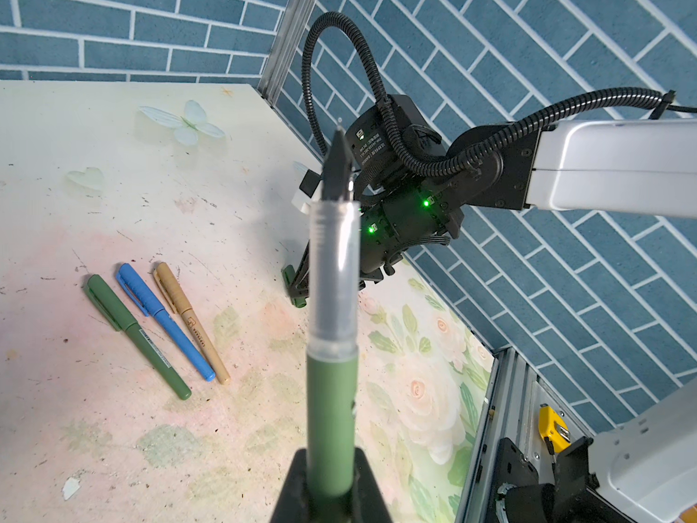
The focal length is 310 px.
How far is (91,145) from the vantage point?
0.35 metres

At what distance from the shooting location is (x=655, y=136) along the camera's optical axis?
0.21m

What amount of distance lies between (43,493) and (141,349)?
4.18 inches

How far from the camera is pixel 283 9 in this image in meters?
0.57

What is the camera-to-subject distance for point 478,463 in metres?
0.43

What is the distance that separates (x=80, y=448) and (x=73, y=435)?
0.035 ft

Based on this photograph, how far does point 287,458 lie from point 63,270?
264 mm

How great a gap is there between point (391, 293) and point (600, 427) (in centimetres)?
48.9

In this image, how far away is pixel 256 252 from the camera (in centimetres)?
40.2

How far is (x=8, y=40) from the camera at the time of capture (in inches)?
12.67

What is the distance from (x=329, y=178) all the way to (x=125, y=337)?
29.5cm

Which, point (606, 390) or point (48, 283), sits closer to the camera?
point (48, 283)

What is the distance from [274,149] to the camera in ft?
1.82

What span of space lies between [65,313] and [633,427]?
523mm

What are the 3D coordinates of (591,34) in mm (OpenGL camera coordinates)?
(306, 269, -431)

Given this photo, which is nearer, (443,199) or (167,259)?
(443,199)

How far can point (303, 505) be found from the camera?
0.222 feet

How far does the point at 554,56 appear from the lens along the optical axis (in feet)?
1.49

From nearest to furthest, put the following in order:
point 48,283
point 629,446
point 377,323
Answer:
1. point 48,283
2. point 629,446
3. point 377,323

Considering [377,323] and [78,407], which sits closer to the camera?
[78,407]

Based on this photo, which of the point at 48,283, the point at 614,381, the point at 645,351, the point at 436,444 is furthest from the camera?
the point at 614,381

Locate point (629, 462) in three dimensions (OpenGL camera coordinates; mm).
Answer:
(253, -170, -291)

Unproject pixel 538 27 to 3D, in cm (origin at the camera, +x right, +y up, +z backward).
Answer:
(25.4, 29.5, -45.2)
